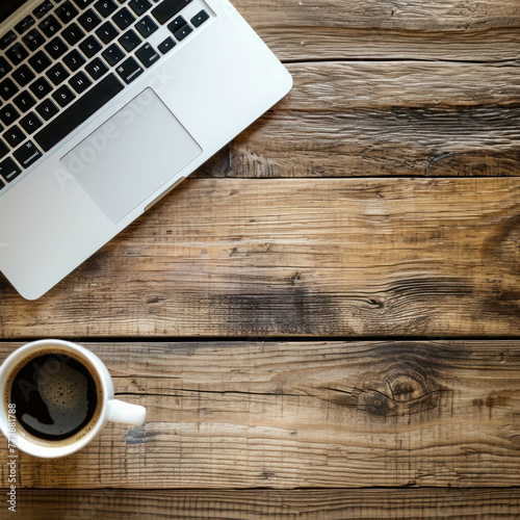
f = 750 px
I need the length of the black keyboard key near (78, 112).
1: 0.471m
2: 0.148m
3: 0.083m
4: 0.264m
3

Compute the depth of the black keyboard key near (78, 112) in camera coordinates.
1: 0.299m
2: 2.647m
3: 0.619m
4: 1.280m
3

